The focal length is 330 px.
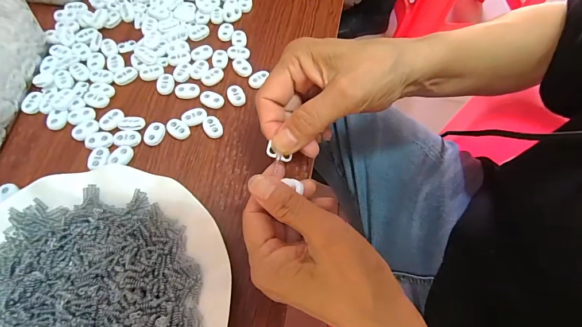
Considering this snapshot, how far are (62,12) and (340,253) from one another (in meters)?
0.38

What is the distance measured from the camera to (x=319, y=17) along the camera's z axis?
0.38 m

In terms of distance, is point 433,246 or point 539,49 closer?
point 539,49

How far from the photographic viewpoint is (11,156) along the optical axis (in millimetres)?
283

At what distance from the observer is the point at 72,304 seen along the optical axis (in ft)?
0.70

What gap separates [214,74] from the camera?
0.32 m

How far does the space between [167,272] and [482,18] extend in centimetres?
143.7

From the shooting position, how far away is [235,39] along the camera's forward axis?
34.7 centimetres

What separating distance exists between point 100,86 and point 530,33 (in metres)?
0.39

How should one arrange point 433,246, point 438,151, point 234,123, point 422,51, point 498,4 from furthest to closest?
point 498,4 > point 438,151 > point 433,246 > point 234,123 > point 422,51

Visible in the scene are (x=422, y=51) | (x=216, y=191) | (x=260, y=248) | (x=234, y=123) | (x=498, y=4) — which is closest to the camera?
(x=260, y=248)

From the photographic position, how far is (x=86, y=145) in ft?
0.94

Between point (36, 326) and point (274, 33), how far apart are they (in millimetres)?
320

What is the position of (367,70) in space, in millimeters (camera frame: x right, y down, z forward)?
(49, -60, 216)

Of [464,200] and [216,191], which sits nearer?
[216,191]

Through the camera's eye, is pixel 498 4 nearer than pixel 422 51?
No

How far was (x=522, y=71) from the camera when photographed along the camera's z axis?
303 millimetres

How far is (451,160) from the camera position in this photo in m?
0.41

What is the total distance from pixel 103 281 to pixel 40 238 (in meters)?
0.06

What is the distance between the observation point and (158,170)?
0.937ft

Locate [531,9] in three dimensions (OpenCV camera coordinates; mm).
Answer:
(215, -138, 298)

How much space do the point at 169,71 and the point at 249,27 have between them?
99 millimetres

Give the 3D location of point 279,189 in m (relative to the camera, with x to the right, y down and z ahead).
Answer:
(-0.007, 0.016, 0.210)
